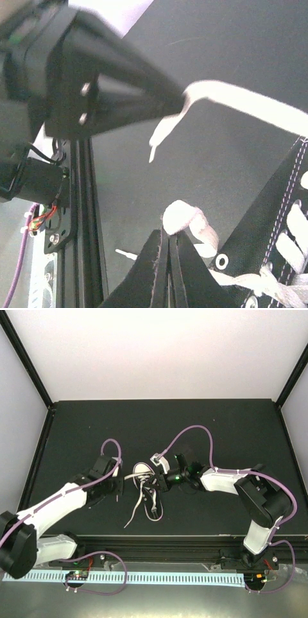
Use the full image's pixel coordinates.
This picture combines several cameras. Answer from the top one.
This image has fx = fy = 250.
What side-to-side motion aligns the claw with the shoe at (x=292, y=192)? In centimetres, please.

6.6 cm right

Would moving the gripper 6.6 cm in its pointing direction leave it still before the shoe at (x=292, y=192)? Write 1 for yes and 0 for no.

0

